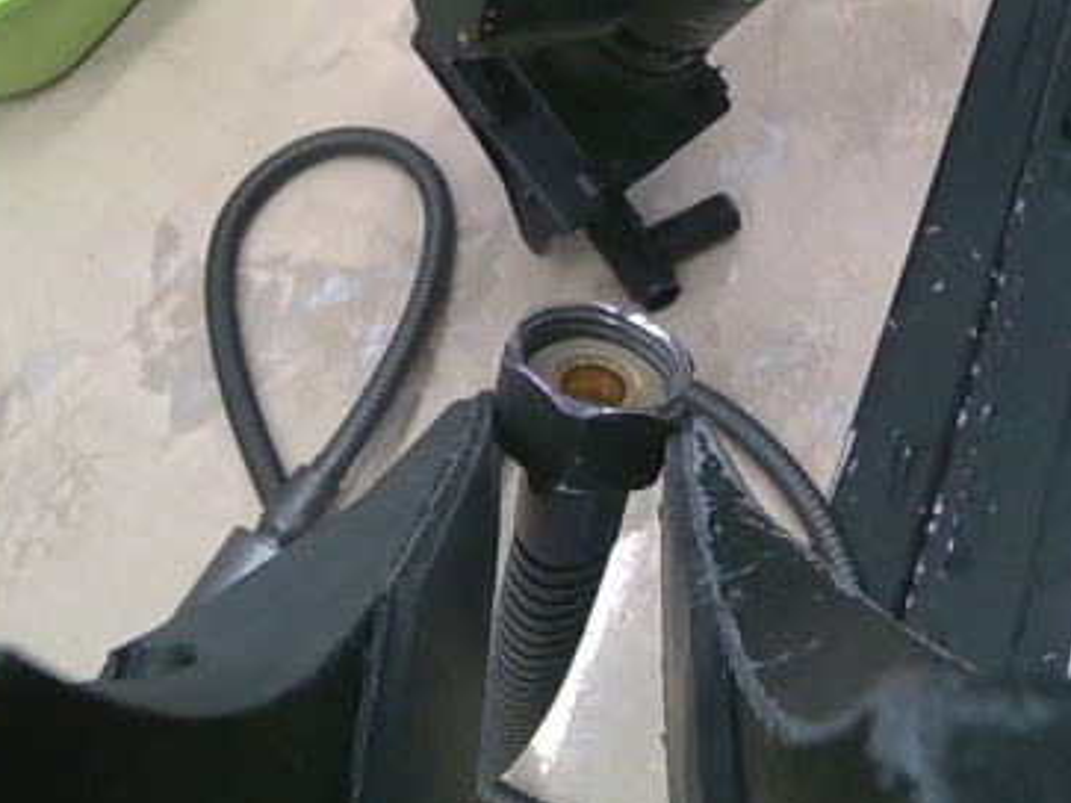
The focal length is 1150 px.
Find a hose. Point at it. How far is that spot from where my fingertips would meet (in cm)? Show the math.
Where the fingertips would meet: at (577, 430), depth ~ 14.8 cm
Hose: at (299, 497), depth ~ 44.7 cm
Forward = object depth - fingertip depth = 44.7 - 14.8 = 29.9 cm
Right of the fingertips ~ -12.5 cm
Down from the fingertips ~ 7.6 cm
Straight-line distance = sqrt(forward**2 + right**2 + down**2) = sqrt(29.9**2 + (-12.5)**2 + 7.6**2) = 33.3 cm
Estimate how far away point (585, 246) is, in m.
0.534
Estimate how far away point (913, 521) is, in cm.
45.3
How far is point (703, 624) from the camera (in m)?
0.083
